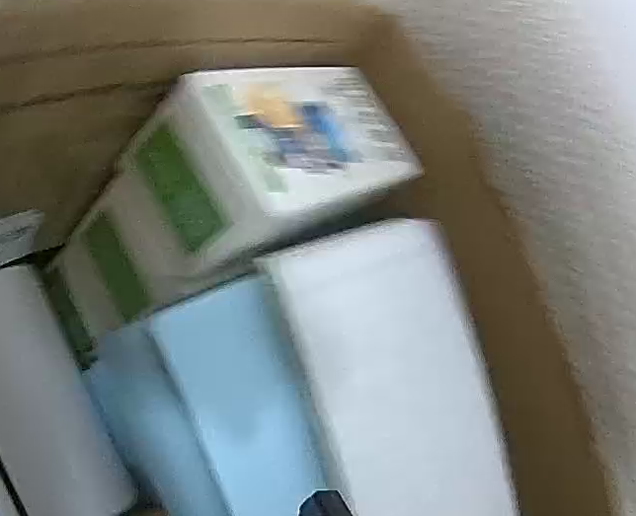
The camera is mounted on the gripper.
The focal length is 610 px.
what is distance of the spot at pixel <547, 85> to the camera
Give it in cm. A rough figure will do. It's roughly 24 centimeters from the lens.
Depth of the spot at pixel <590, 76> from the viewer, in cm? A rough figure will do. 24 centimeters, roughly.
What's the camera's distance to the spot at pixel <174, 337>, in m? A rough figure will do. The depth is 0.17 meters.
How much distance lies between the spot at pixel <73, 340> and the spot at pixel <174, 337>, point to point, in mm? 76 millimeters or so.
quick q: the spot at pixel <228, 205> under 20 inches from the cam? yes
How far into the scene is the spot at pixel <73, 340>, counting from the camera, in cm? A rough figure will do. Around 22 centimeters.
